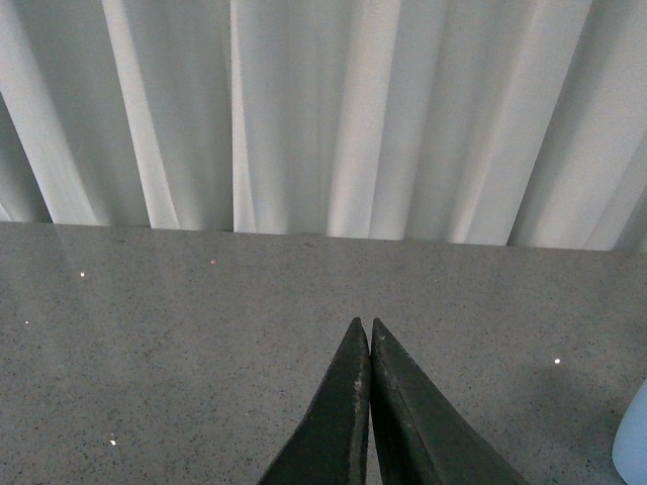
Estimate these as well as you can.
- is the surface at [431, 37] nearer to camera compared to the surface at [111, 133]
- Yes.
- Estimate how far from the lens the surface at [77, 284] is. Answer in a sentence.
- I'd estimate 52.5 cm.
- How far does the surface at [451, 338] lie from the point of view of this shot? Tell me briefly.
- Close to 46.7 cm.
- Guess how far the surface at [528, 33] is from the lens. Tell me briefly.
- Somewhere near 45.6 cm.
